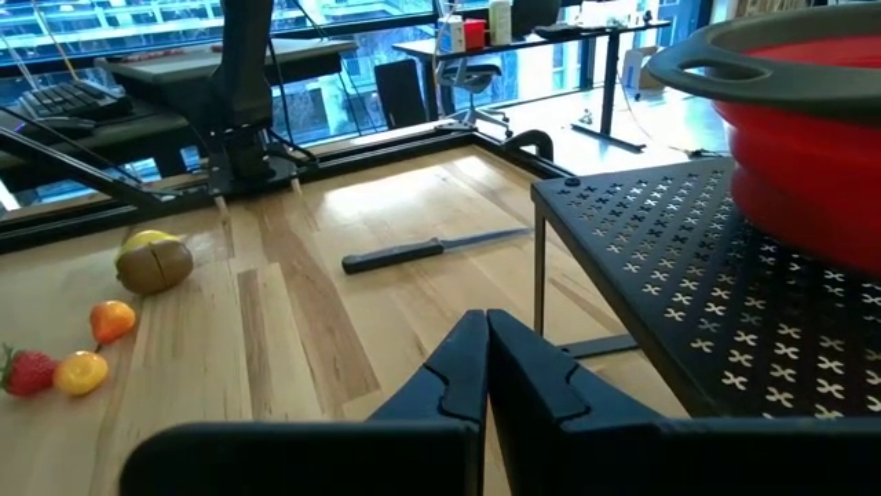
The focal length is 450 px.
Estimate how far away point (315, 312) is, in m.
0.406
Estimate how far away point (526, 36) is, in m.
2.521
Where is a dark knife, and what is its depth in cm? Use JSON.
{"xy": [402, 254], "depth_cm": 46.6}
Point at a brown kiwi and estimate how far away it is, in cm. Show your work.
Position in the image: (154, 266)
Edge pixels: (146, 244), (162, 289)
Apparent size = √((162 − 146)² + (289 − 244)²) = 48 px
Actual size ≈ 4.9 cm
Distance = focal length × actual size / apparent size = 450 × 4.9 / 48 = 45.9 cm
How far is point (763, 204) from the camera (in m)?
0.180
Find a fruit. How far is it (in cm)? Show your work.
Position in the image: (80, 371)
Edge pixels: (81, 352), (81, 394)
Apparent size = 394 − 352 = 42 px
Actual size ≈ 3.1 cm
Distance = focal length × actual size / apparent size = 450 × 3.1 / 42 = 33.2 cm
